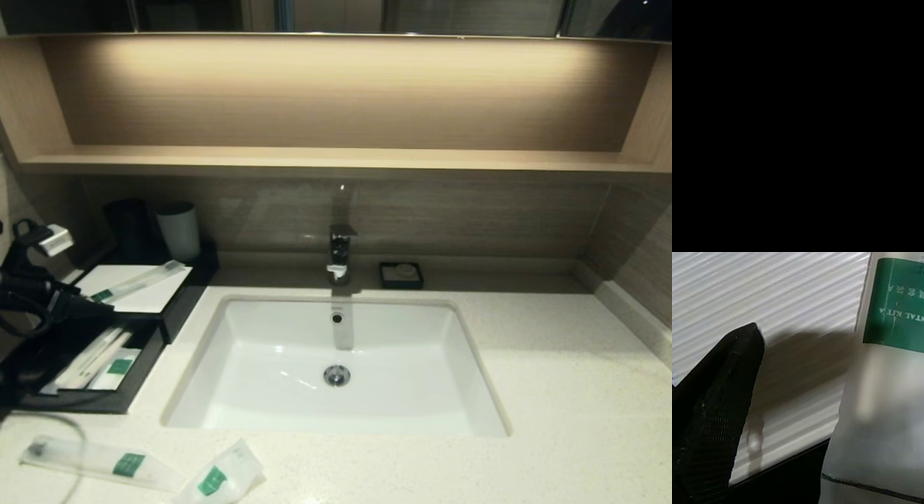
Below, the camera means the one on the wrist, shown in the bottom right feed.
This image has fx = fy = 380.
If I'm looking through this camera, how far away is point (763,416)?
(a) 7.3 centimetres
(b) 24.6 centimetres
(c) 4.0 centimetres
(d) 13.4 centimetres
(d) 13.4 centimetres
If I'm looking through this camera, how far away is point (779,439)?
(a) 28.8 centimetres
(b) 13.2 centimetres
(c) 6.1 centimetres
(b) 13.2 centimetres
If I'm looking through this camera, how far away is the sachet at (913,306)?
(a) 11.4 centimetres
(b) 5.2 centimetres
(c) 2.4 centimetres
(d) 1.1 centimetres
(a) 11.4 centimetres
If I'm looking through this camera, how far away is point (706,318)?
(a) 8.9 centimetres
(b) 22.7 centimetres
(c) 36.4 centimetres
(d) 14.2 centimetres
(d) 14.2 centimetres
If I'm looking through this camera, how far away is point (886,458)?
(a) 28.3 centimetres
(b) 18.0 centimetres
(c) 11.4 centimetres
(c) 11.4 centimetres
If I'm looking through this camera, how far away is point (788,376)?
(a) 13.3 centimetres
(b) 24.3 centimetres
(a) 13.3 centimetres
